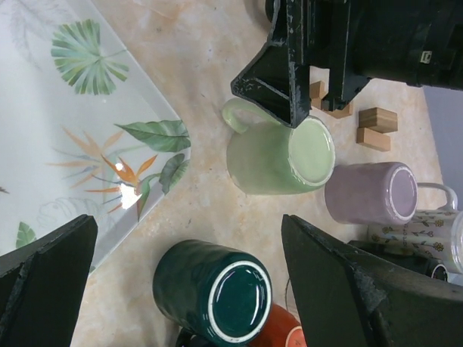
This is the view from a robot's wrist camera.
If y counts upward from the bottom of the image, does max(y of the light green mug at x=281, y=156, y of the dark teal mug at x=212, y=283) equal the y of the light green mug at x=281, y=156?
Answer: yes
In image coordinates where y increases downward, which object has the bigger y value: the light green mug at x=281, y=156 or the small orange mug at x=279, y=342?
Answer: the small orange mug
